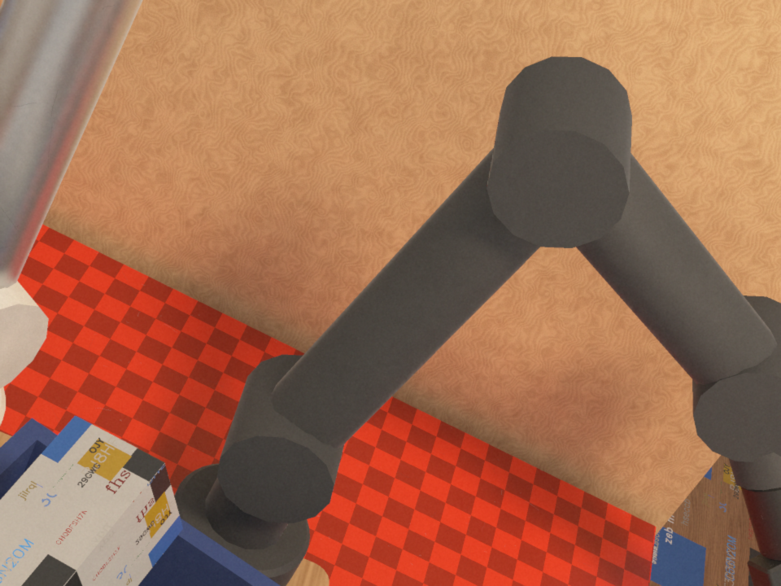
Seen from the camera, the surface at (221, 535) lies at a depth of 109 cm.
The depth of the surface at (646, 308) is 97 cm.
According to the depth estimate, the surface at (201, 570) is 103 cm from the camera.
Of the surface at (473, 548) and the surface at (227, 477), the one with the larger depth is the surface at (473, 548).
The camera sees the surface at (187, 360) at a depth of 126 cm.
